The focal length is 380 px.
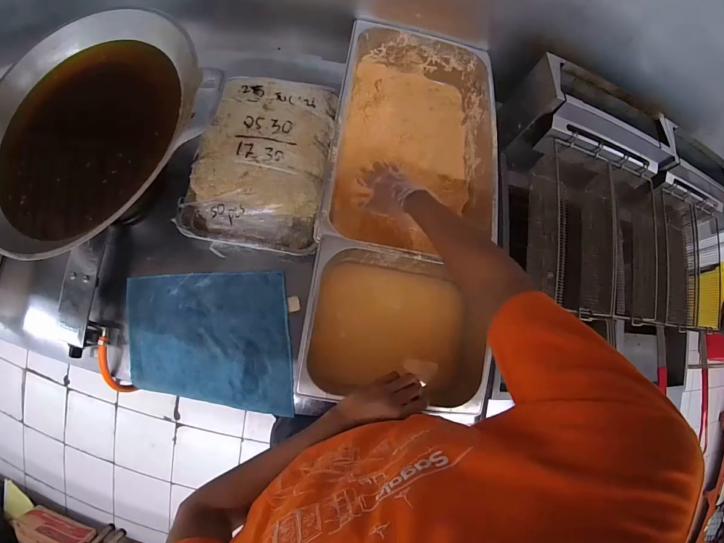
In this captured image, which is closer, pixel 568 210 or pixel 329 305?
pixel 329 305

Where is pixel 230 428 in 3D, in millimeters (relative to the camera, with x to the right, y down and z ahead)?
(-543, 674, 1421)

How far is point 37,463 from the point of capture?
1185 mm

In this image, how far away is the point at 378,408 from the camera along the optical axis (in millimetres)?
530

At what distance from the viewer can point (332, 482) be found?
0.35m

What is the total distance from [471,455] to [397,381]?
284 mm

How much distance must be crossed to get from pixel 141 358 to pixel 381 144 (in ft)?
2.28

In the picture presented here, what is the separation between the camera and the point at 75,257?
596 millimetres

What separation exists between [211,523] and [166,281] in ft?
1.58

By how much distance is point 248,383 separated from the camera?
0.68m

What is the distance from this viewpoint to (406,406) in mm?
538

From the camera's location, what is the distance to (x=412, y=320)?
71.7 cm

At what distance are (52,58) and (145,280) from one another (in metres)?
0.55

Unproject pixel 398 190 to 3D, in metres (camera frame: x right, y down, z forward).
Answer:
(0.066, -0.144, 0.659)

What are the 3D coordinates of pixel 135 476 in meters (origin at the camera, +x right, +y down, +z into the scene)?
(-1.016, 0.963, 1.295)

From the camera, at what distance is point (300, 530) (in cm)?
26.7

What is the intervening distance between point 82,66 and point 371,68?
668 millimetres

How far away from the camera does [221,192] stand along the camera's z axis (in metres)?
0.67

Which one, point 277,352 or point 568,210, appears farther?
point 568,210

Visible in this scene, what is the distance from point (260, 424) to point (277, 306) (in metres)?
0.96
